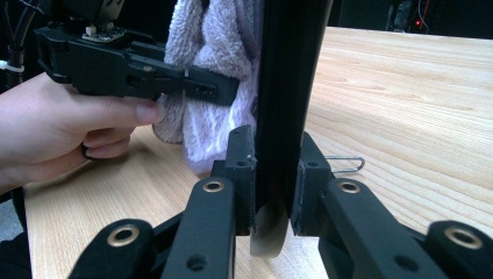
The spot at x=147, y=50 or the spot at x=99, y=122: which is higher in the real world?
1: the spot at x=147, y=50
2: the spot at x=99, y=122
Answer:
1
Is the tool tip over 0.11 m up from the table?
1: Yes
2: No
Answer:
2
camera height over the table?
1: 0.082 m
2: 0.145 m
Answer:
2
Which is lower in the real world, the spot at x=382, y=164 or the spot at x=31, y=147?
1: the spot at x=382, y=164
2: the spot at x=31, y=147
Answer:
1
